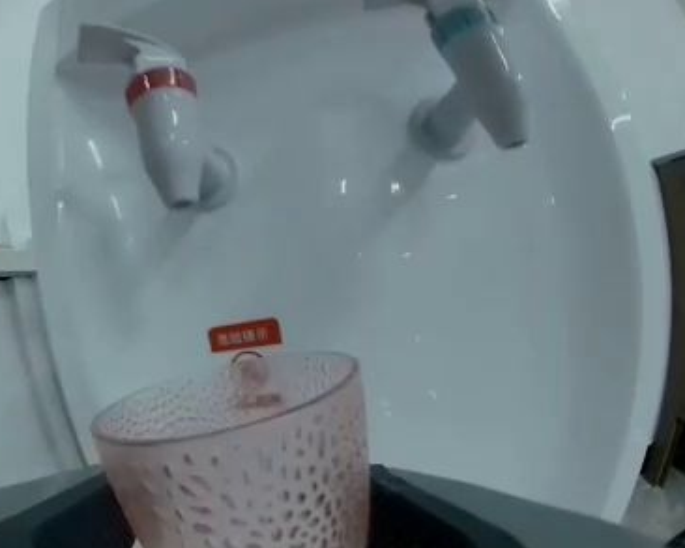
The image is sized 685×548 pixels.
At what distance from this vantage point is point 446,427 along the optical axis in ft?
0.42

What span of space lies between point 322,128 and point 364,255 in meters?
0.06

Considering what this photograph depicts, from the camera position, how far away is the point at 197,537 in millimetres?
41

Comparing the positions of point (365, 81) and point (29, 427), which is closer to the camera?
point (365, 81)

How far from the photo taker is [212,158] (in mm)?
114

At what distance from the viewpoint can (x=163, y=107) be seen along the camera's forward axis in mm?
70

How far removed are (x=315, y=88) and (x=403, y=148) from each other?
4.8 cm

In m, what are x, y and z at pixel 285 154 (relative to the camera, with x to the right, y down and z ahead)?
(-0.023, -0.054, 0.123)

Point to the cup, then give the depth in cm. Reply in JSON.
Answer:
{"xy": [242, 504], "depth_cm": 4.4}

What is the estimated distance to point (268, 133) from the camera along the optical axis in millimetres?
123

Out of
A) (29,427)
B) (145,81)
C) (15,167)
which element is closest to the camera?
(145,81)

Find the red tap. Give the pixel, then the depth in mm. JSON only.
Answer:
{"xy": [167, 133], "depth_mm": 71}

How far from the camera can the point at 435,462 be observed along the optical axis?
0.13 m

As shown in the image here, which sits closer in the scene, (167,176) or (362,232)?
(167,176)

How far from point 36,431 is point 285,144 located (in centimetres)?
68.2

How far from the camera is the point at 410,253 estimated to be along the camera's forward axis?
0.13 metres

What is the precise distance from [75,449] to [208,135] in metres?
0.73

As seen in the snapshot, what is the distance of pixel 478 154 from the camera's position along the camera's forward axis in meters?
0.13

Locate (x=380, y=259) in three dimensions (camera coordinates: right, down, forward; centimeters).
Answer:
(1.6, -0.6, 12.6)
